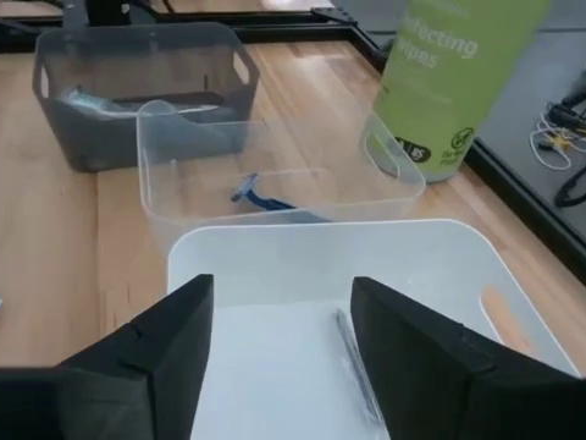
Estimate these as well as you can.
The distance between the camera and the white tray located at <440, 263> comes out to 28cm.
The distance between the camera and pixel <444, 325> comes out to 8cm.
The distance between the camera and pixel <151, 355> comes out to 6cm.
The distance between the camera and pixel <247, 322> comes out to 27cm.
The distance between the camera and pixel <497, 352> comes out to 7cm.
